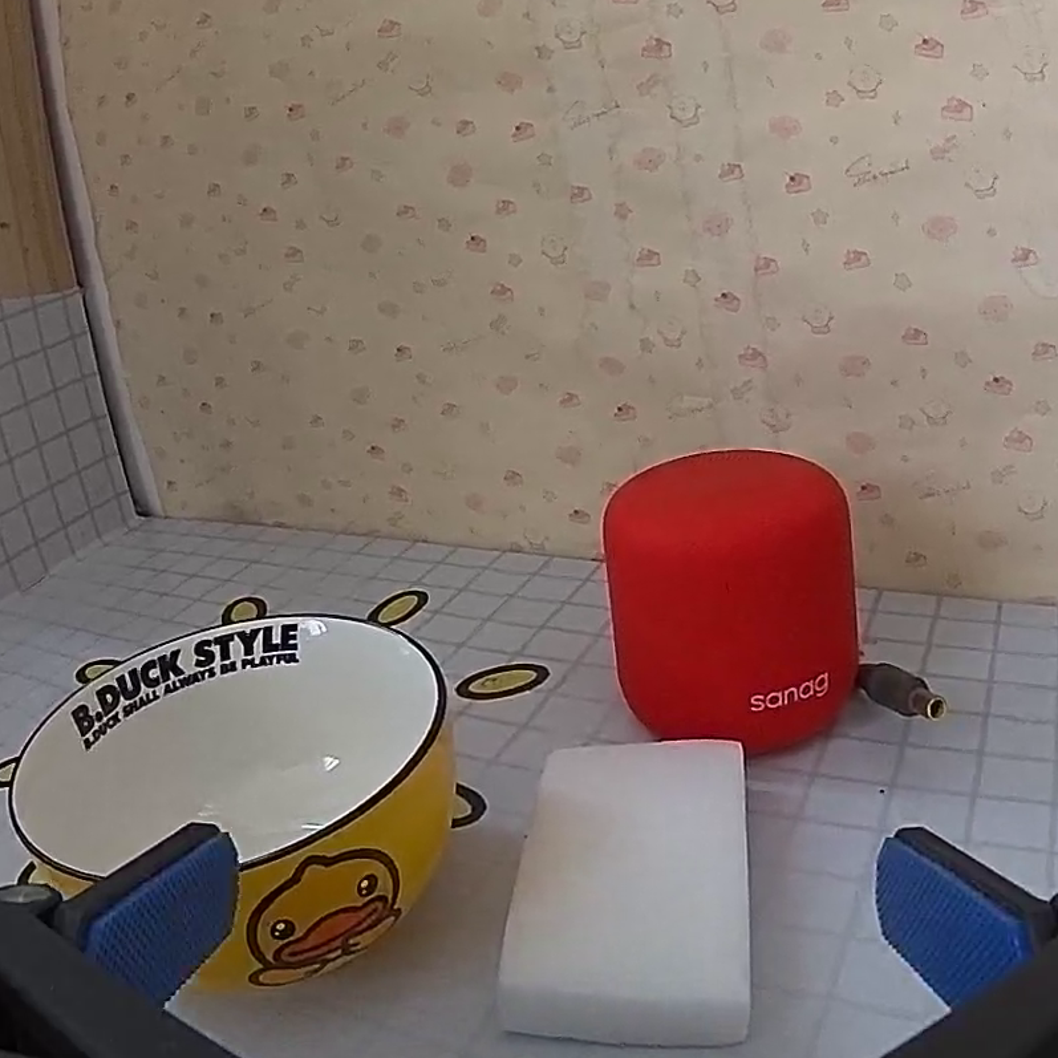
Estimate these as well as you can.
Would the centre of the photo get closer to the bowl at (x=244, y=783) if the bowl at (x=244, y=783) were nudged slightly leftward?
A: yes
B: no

B

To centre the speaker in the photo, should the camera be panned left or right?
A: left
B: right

B

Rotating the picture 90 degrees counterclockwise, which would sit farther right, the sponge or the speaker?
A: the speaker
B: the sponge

B

